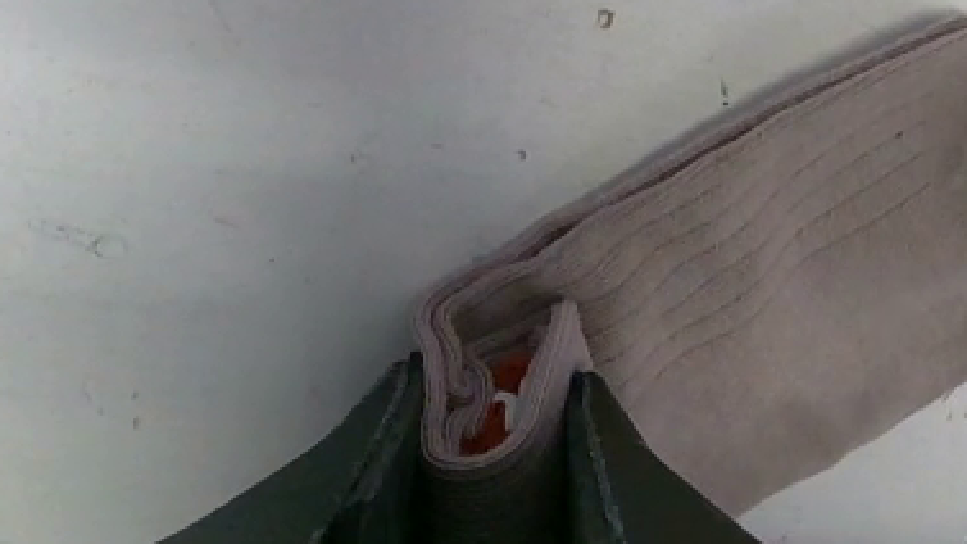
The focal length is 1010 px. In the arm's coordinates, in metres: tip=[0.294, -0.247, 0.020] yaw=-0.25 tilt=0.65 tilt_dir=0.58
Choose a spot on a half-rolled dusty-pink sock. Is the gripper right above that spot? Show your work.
Half-rolled dusty-pink sock: pixel (850, 245)
Spot straight below the gripper: (502, 390)
Gap right in the image ≈ 0.072 m
Gap up in the image ≈ 0.008 m
Image right, in the arm's axes = (cos(yaw), sin(yaw)) = (cos(-0.25), sin(-0.25)) = (0.969, -0.247)
Image up, in the arm's axes = (-sin(yaw), cos(yaw)) = (0.247, 0.969)
Move = gap right × image right + gap up × image up = 0.072 × (0.969, -0.247) + 0.008 × (0.247, 0.969) = (0.072, -0.010) m
New position = tip + move = (0.294, -0.247) + (0.072, -0.010) = (0.366, -0.257) m
Length of the move = √(0.072² + (-0.010)²) = 0.073 m
Lined up (within 0.02 m)? 0.073 ≥ 0.02, so no
